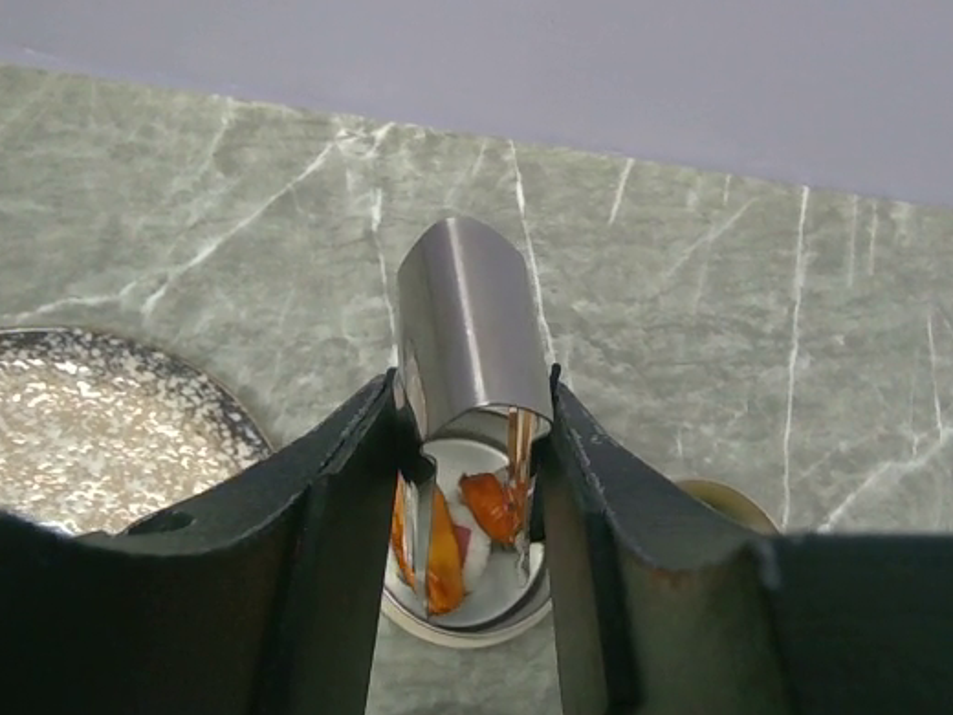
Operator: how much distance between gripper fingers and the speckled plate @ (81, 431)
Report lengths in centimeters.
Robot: About 29.9 centimeters.
